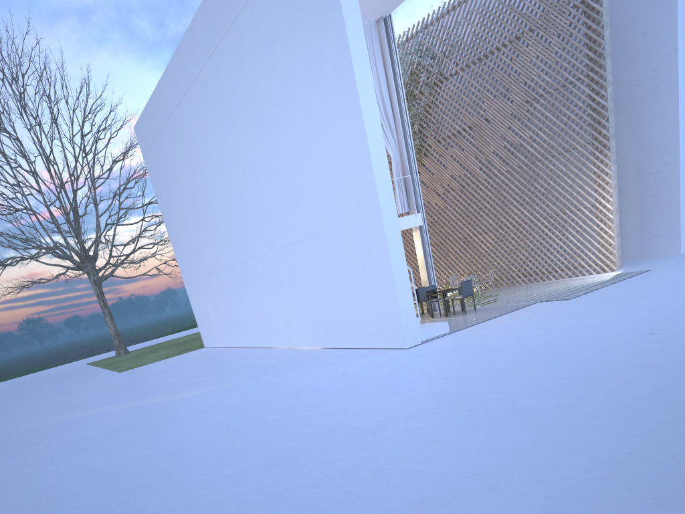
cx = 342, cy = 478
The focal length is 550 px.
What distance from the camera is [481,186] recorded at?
29.1 feet

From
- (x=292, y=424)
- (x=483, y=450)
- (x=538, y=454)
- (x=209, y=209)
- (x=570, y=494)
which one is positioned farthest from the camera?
(x=209, y=209)

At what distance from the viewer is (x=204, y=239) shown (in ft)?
32.4

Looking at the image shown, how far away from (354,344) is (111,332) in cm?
1259

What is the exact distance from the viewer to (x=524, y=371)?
397 centimetres

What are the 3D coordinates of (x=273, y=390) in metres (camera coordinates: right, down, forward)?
(-0.70, -0.90, 5.61)

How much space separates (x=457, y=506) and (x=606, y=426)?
0.97m

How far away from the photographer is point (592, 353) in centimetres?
399

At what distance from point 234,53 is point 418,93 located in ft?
12.2

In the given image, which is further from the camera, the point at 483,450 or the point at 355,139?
the point at 355,139

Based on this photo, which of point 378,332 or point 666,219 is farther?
point 666,219

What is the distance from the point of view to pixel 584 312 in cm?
552

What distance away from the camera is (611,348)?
400 cm

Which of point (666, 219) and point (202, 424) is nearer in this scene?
point (202, 424)

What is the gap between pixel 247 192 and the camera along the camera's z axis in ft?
25.5

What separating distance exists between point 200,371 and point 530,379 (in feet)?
19.8

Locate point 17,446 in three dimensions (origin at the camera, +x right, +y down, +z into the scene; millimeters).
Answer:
(-3632, -354, 6156)

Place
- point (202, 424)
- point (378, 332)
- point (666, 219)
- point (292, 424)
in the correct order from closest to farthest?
point (292, 424) < point (202, 424) < point (378, 332) < point (666, 219)

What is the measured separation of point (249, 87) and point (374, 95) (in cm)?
235

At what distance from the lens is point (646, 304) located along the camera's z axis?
5.16 metres

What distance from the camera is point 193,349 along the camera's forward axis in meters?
12.6

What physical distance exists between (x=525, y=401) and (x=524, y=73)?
22.6 ft

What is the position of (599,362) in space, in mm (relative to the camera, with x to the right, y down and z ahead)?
(1741, -787, 3735)
